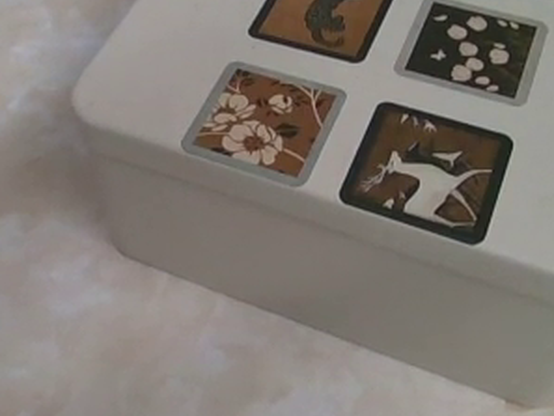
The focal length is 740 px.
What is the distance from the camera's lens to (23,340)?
10.58 inches

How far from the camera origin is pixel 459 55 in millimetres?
239

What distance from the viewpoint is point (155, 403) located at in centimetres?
25.7

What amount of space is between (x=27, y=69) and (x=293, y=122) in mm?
188

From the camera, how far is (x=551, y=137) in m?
0.221

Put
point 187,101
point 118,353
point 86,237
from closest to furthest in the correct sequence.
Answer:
point 187,101 < point 118,353 < point 86,237

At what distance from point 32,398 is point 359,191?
0.463 feet

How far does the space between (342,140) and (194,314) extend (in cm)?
9.8

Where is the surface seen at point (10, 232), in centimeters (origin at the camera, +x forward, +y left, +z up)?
(29.7, 11.2, -1.0)

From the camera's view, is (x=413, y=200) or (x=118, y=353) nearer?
(x=413, y=200)

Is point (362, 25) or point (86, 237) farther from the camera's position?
point (86, 237)

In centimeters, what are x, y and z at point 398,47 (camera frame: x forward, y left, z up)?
(24.0, -3.7, 5.0)

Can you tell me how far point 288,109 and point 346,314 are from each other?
0.076 meters

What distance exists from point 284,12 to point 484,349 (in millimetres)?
126

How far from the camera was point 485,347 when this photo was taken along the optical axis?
0.239 metres

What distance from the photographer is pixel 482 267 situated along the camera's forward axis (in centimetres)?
20.3

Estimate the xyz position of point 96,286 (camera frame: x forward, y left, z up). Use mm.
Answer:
(283, 71, -31)

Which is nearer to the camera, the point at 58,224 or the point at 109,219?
the point at 109,219

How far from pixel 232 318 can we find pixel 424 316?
74 mm

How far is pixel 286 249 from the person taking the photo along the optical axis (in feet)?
0.775

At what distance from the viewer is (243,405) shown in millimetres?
258

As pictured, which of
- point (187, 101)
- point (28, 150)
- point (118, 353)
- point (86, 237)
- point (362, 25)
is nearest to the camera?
point (187, 101)

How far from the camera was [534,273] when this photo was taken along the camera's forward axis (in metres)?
0.198
